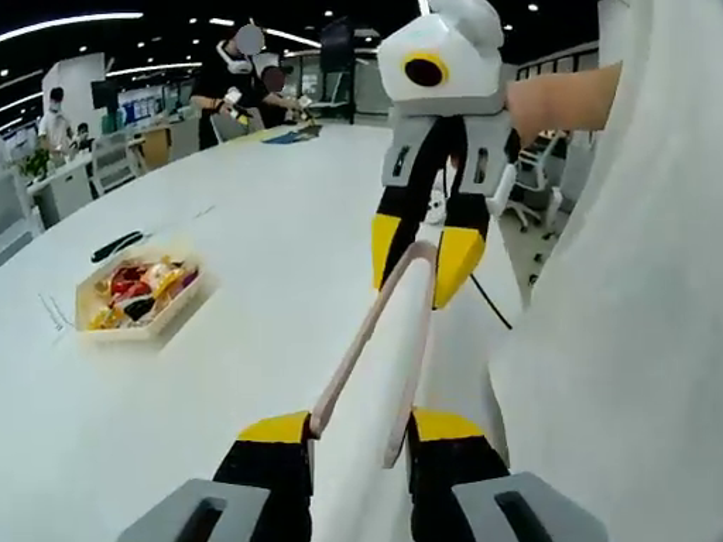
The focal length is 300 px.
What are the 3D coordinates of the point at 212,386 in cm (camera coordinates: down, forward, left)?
(10.6, 23.7, 13.7)

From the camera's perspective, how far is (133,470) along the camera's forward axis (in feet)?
0.488

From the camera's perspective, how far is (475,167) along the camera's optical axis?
16.4 centimetres

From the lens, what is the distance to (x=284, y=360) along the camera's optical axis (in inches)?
10.72

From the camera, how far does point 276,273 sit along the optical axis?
391 millimetres

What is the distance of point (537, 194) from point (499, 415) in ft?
8.715

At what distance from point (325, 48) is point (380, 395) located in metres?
2.390

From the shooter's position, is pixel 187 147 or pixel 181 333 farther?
pixel 187 147

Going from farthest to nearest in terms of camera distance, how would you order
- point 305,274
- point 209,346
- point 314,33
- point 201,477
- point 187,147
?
point 314,33, point 187,147, point 305,274, point 209,346, point 201,477

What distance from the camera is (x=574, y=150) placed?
5.183 ft

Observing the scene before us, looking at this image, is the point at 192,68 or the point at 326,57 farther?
the point at 192,68

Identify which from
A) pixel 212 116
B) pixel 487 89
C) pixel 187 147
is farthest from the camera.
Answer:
pixel 187 147

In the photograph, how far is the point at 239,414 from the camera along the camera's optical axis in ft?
0.714

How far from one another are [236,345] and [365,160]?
801mm

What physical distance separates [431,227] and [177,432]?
0.488 m

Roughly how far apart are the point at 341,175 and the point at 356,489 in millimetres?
727

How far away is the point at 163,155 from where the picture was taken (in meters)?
3.387

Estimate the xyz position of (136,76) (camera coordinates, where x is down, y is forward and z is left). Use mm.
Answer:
(-3546, 3370, 4049)

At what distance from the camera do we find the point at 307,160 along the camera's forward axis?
923 millimetres

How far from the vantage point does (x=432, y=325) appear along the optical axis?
322 millimetres

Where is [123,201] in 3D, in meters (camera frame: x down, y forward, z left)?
(-0.207, 0.653, 0.694)

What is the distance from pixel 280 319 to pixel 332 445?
0.156 meters

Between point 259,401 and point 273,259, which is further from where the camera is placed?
point 273,259
